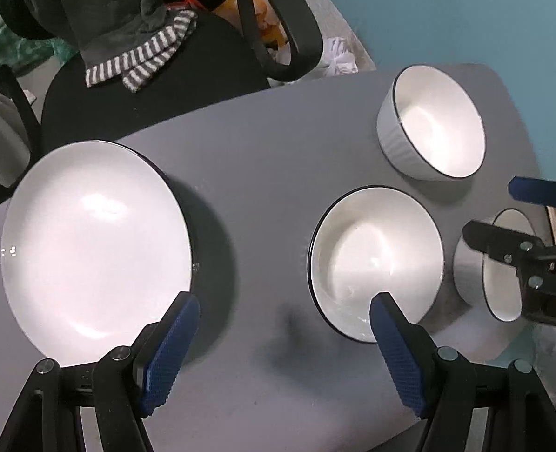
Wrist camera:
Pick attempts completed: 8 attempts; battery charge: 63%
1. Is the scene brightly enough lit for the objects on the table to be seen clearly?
Yes, it is well lit.
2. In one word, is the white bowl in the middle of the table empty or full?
Empty
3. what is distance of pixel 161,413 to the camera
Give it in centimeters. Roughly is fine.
about 21 centimetres
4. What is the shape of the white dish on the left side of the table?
The dish on the left is round.
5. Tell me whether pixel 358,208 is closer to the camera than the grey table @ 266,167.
yes
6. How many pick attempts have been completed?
8 attempts
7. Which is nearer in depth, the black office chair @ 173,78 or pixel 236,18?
the black office chair @ 173,78
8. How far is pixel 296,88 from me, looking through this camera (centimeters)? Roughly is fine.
about 25 centimetres
